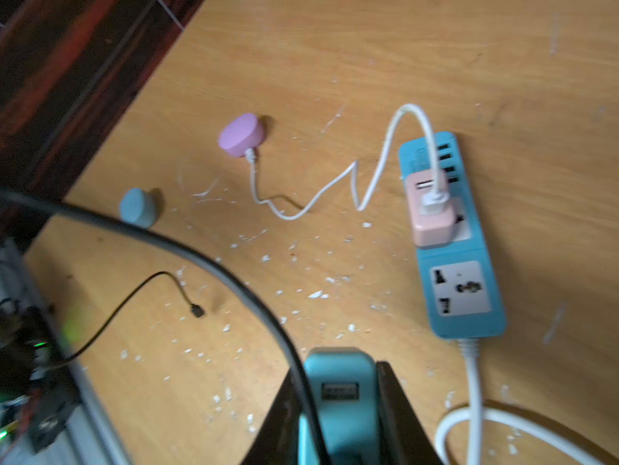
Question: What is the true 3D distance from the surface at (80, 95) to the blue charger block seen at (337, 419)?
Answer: roughly 0.734 meters

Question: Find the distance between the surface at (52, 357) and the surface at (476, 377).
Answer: roughly 0.491 meters

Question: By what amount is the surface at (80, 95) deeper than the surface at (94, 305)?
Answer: roughly 0.168 meters

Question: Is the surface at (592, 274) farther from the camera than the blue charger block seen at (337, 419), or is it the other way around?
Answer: the surface at (592, 274)

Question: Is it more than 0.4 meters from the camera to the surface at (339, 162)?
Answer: no

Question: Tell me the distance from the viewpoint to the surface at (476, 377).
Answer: roughly 0.174 meters

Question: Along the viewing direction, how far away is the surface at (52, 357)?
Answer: roughly 0.367 meters

